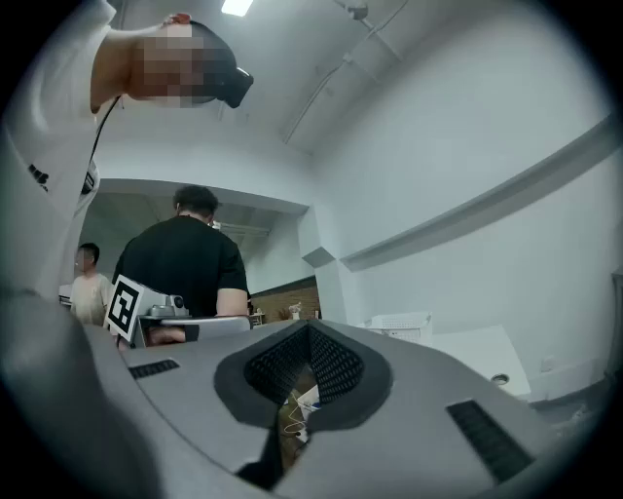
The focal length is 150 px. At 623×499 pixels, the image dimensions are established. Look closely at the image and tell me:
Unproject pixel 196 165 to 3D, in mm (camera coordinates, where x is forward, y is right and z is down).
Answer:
(1067, -1087, -759)

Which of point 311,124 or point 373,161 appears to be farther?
point 311,124

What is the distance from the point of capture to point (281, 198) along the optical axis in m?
1.472

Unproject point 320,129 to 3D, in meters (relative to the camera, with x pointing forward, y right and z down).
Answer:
(1.637, 0.126, -1.541)

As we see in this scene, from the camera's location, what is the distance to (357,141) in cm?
126.7

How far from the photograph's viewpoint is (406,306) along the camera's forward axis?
3.276 ft

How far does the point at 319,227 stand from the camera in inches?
58.80

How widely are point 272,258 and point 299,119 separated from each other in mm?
2666

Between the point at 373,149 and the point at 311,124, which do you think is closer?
the point at 373,149

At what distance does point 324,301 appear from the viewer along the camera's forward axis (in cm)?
156.6

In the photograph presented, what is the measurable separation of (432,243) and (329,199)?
1.115 metres

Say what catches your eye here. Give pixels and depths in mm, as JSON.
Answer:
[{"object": "basket", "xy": [399, 321], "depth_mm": 736}]

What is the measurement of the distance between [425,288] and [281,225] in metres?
2.603

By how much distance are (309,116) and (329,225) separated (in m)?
1.393

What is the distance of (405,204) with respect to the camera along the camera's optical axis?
906mm

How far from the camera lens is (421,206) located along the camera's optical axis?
811 mm

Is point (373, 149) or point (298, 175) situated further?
point (298, 175)

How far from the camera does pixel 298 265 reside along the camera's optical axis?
227.3 centimetres
